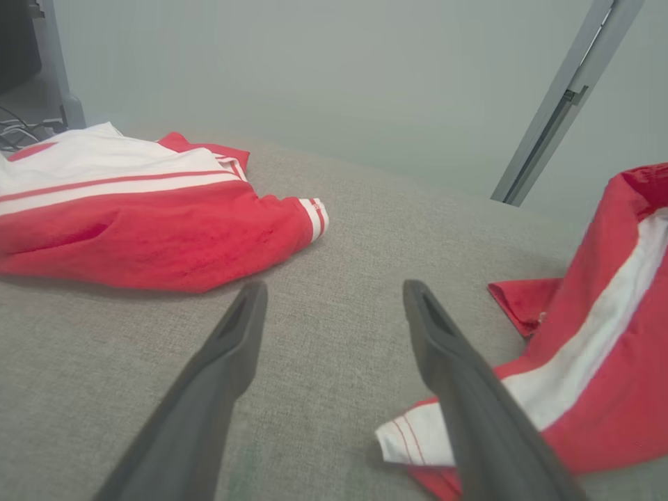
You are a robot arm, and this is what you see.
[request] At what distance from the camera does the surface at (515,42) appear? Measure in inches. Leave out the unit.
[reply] 22.8
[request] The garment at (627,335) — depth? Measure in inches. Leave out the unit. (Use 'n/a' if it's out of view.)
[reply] 6.8
